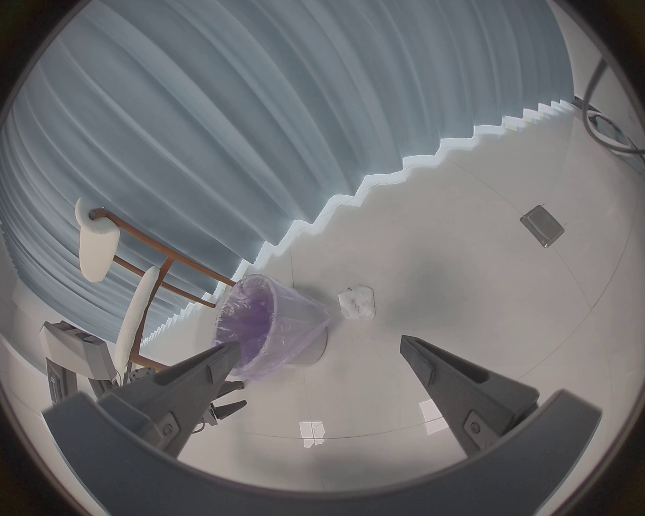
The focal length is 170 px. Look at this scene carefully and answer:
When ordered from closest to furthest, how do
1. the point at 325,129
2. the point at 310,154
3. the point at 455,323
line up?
the point at 455,323 → the point at 325,129 → the point at 310,154

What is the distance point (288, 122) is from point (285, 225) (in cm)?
45.0

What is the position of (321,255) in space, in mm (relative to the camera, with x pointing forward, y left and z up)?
(672, 4, 11)

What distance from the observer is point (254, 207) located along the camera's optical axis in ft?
2.24

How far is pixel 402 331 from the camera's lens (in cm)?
38.7

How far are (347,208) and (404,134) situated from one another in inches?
15.51

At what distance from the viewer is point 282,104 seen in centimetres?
43.8

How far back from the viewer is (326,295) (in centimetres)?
56.2

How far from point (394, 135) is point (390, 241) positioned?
396mm

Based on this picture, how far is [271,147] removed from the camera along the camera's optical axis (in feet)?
1.73

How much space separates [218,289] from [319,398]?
87.2cm

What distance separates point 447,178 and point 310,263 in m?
0.62

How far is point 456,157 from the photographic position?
1.795ft

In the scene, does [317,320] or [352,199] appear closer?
[317,320]

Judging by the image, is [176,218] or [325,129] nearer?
[325,129]

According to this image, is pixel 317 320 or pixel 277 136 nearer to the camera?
pixel 317 320

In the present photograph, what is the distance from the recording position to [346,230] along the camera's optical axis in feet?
2.19

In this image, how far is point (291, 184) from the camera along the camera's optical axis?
62.8 centimetres

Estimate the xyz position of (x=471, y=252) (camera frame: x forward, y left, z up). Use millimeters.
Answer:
(378, -399, 14)

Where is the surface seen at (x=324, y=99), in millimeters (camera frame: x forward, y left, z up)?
(460, -8, 530)

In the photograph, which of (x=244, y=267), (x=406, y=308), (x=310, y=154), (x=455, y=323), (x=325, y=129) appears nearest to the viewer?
(x=455, y=323)

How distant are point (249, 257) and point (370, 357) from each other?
2.381 feet

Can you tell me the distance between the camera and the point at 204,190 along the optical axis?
24.60 inches
